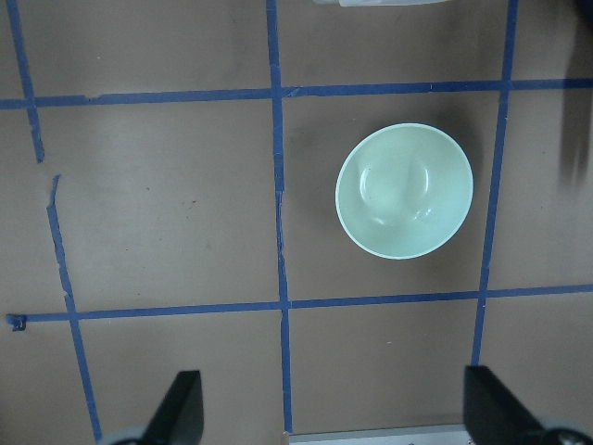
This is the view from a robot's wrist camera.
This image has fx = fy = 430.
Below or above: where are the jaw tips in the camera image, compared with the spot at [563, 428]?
above
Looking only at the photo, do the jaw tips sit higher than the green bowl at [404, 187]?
no
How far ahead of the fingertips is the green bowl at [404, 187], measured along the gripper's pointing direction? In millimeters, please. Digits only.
318
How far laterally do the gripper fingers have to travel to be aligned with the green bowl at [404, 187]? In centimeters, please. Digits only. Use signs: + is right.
10
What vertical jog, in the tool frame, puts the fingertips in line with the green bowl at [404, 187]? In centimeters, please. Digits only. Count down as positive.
-6
